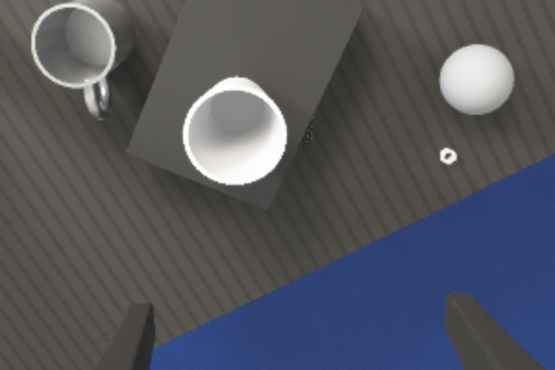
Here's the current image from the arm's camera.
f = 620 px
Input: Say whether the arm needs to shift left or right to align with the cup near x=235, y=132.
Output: left
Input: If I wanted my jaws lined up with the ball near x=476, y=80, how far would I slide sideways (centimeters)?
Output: right 18.5 cm
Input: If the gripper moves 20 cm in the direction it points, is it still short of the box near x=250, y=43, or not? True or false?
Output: true
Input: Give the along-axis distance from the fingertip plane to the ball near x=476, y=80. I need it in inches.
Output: around 15.5 in
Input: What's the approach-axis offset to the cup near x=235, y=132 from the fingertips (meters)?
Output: around 0.372 m
